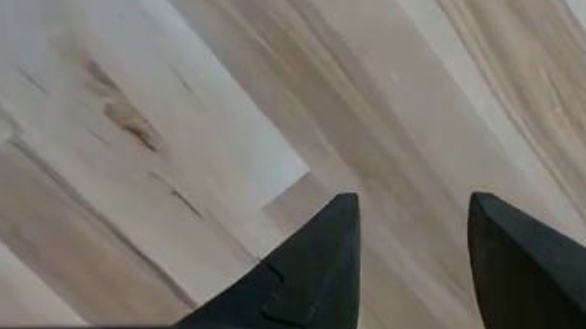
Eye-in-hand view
**Say whether the spot at pixel <359, 129> is located less than 400 mm from the camera that shot this.**
Yes

**Please give distance of the spot at pixel <86, 209> from the spot at pixel <465, 37>. In mm, please.**
207 mm

**Distance of the spot at pixel <86, 209> from the lens (mm)?**
275 mm

**Measure how far the spot at pixel <466, 170> and the spot at pixel <343, 22> are from each other. In mm, please.**
103 mm

**distance camera the spot at pixel <581, 53>
In mm, please.**
273 mm

**I want to know how far the spot at pixel <466, 170> is from the camera. In mm, please.**
282 mm

**i need the depth for the spot at pixel <367, 66>
In mm, please.**
268 mm

**Is the spot at pixel <465, 37> at less than 200 mm from the camera?**
No

